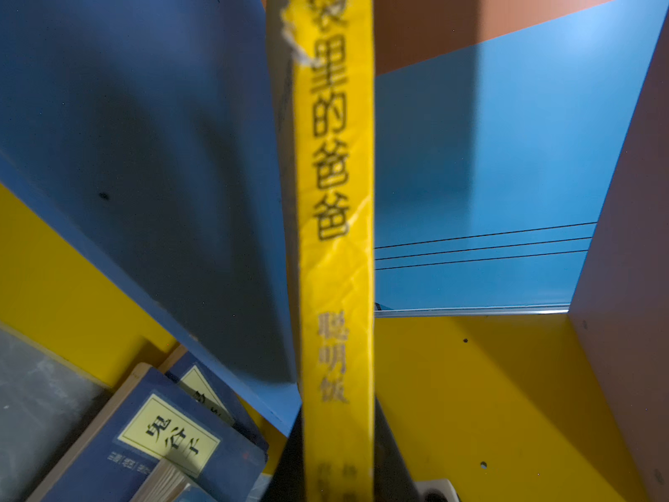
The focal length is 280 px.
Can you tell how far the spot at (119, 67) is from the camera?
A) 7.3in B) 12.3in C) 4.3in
C
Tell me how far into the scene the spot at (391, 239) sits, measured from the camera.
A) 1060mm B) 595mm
B
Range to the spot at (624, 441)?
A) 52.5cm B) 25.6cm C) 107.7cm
B
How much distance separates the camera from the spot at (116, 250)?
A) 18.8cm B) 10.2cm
B
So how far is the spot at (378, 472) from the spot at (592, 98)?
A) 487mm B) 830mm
A
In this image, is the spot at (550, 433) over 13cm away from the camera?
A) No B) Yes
B
